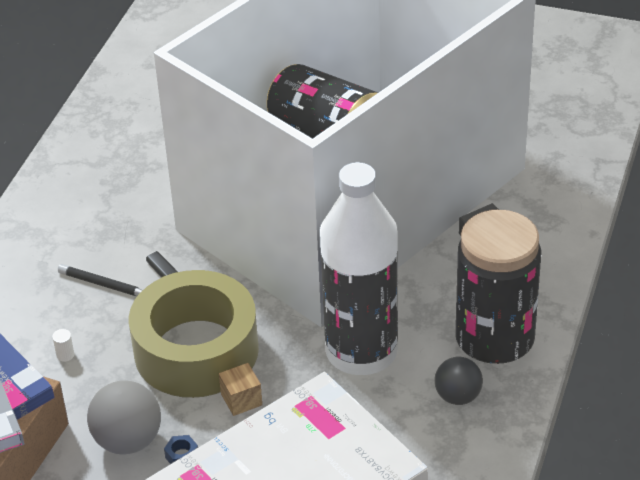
Q1. Answer this for the image: pixel x=141, y=108 closer to the camera than the nut near x=179, y=445?
A1. no

Q2. Please report the distance between the lens and the jar near x=497, y=286. Give it in m. No need to be exact. Digits only.
A2. 1.5

Q3. Quick check: how far is the jar near x=497, y=286 from the cap near x=63, y=345? Give it in m. No need to be exact. Digits only.
A3. 0.4

Q4. The ball near x=458, y=380 is how far from the camera? Give it in m. No need to be exact. Digits only.
A4. 1.5

